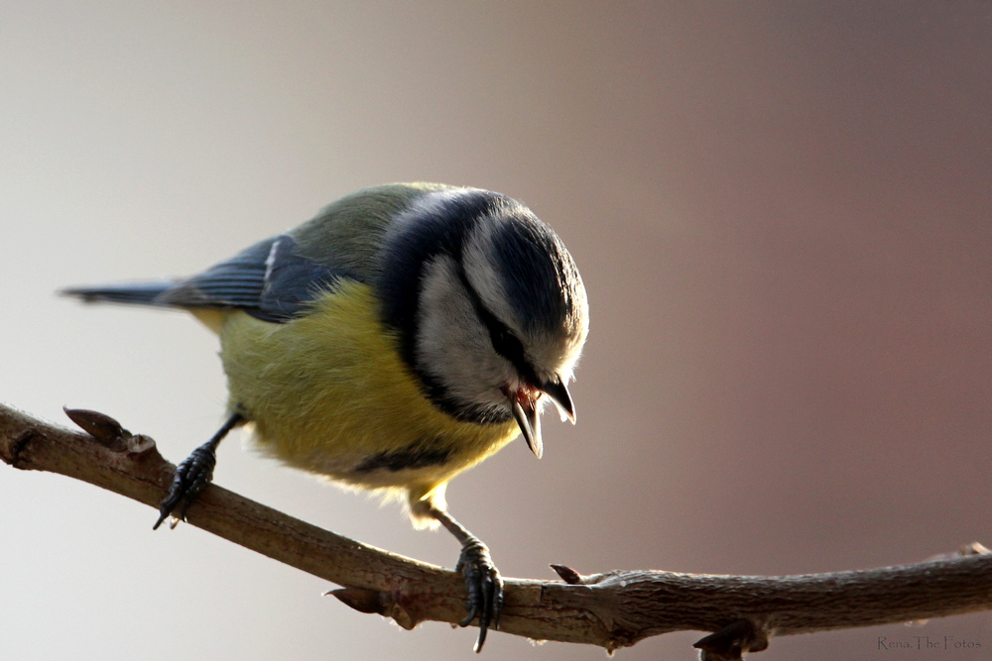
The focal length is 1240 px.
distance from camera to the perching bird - 0.20 m
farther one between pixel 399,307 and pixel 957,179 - pixel 957,179
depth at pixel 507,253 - 0.19 m
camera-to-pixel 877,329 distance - 0.28 m
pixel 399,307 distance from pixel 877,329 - 0.13 m
